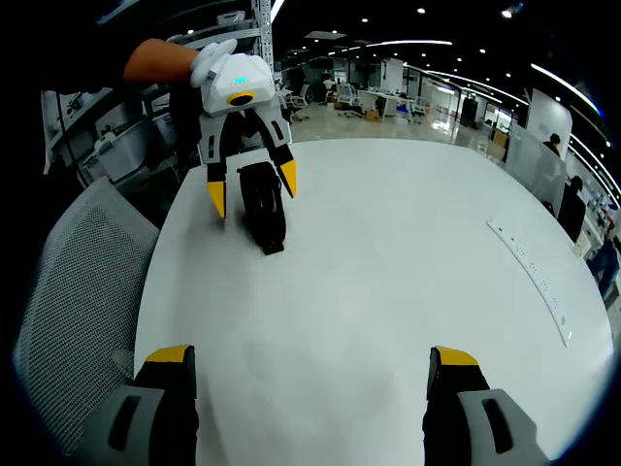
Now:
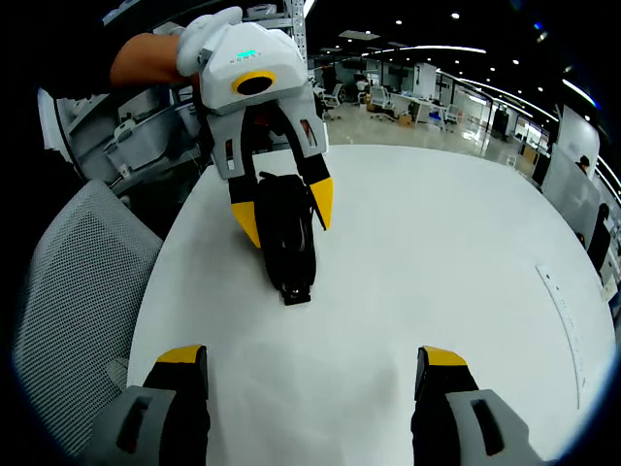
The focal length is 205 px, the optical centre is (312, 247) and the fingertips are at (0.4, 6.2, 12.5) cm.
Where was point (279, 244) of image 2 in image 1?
[258, 204]
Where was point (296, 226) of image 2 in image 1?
[272, 192]
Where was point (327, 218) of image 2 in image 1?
[295, 189]
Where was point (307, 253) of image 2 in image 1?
[278, 214]
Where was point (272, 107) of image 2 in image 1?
[250, 112]
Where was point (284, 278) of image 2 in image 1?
[263, 235]
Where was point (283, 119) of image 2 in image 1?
[258, 121]
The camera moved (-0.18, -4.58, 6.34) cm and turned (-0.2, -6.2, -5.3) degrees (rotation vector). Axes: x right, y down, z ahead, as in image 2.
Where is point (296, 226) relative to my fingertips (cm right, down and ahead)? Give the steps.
Match in image 1: (272, 192)
Lens distortion: too large to triangulate
Depth by eye ≈ 15.4 cm
Right of the camera = (x - centre x) · depth / focal length = (296 - 312) · 15.4 / 205 = -1.2 cm
Down from the camera = (y - centre y) · depth / focal length = (226 - 247) · 15.4 / 205 = -1.6 cm
From the fingertips = (right, down, depth) - fingertips = (-1.2, -1.6, 15.4) - (0.4, 6.2, 12.5) = (-1.6, -7.8, 2.9) cm
Would closing now pinch that exact spot? no
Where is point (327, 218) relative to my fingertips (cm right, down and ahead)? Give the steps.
Match in image 1: (295, 189)
Lens distortion: too large to triangulate
Depth by eye ≈ 17.8 cm
Right of the camera = (x - centre x) · depth / focal length = (327 - 312) · 17.8 / 205 = 1.3 cm
Down from the camera = (y - centre y) · depth / focal length = (218 - 247) · 17.8 / 205 = -2.5 cm
From the fingertips = (right, down, depth) - fingertips = (1.3, -2.5, 17.8) - (0.4, 6.2, 12.5) = (0.9, -8.7, 5.3) cm
Would closing now pinch that exact spot? no
